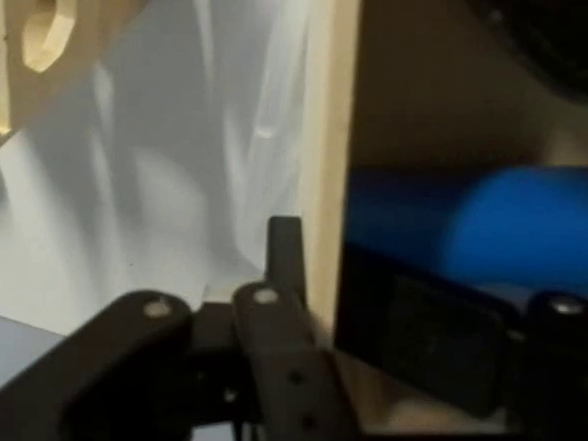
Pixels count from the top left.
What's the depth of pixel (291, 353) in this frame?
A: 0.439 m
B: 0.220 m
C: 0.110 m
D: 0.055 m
C
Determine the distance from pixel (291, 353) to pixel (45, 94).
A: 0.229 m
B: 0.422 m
A
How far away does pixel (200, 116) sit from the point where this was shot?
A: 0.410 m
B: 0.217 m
A
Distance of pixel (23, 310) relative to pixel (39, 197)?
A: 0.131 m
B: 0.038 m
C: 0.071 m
A
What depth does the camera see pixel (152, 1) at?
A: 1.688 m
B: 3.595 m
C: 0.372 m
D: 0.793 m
C
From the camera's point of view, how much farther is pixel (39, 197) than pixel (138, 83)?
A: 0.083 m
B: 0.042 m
A
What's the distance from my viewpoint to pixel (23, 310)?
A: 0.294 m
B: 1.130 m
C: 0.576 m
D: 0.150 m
C
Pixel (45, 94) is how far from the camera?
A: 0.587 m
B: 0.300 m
B
